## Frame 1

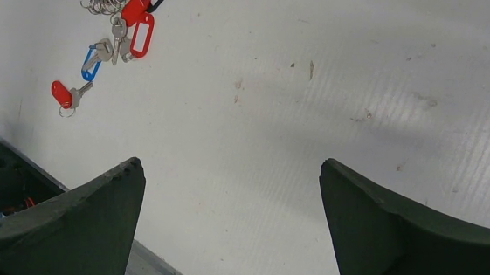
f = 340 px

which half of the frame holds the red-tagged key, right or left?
Left

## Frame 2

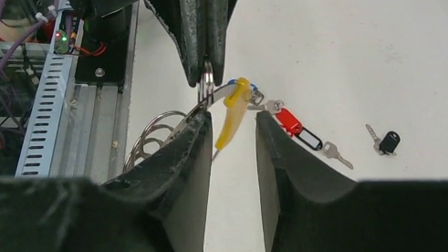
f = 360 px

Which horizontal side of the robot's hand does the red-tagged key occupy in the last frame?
Right

